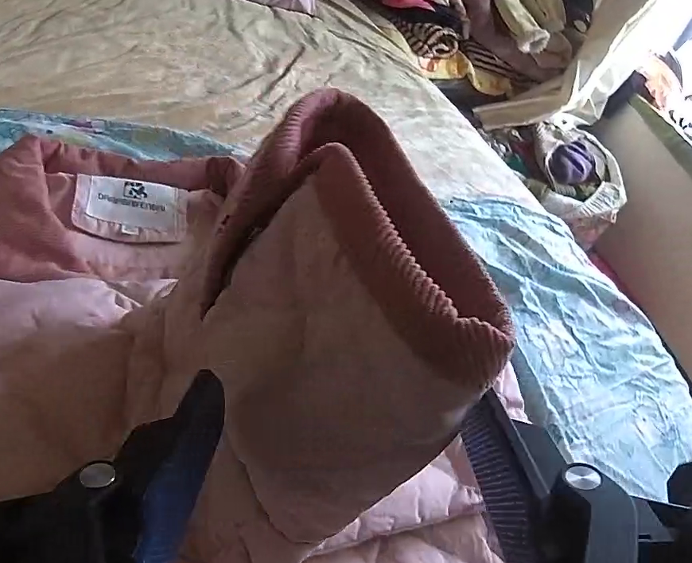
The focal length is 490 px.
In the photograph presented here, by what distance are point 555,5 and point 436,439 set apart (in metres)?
2.023

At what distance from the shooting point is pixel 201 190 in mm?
387

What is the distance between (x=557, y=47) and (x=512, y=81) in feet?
0.748

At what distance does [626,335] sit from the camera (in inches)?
23.01

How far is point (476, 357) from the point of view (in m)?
0.090

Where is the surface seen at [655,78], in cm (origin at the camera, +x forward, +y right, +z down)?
(159.4, 128.1, -81.7)

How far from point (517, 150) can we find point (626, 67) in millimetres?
644

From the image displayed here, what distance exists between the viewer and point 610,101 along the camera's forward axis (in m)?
1.726

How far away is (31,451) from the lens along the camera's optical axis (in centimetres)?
15.4

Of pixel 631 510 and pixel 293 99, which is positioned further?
pixel 293 99

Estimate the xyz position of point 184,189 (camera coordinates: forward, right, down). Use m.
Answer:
(0.375, -0.130, -0.073)

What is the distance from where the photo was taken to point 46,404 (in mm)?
169

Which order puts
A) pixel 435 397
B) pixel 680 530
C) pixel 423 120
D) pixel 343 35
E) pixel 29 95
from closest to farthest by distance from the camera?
pixel 680 530 < pixel 435 397 < pixel 29 95 < pixel 423 120 < pixel 343 35

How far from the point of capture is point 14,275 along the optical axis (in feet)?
0.799

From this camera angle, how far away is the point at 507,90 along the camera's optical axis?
1666 millimetres

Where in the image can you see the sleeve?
(346, 329)

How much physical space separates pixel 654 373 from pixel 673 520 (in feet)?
1.990

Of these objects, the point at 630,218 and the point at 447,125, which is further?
the point at 630,218
